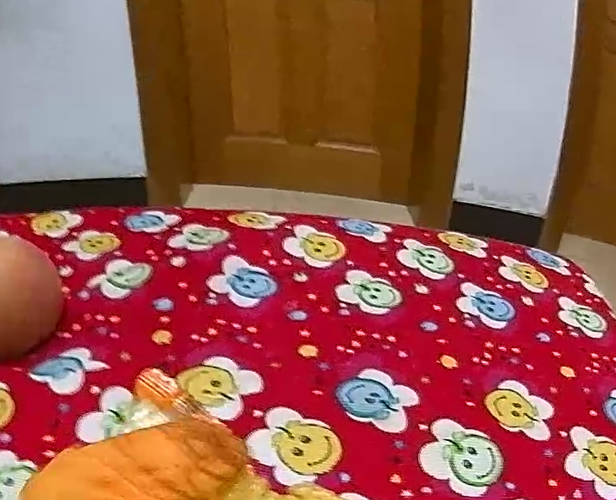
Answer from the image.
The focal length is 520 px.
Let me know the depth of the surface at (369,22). 63.6 in
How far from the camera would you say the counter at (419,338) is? 10.7 in
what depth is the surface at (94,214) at 14.6 in
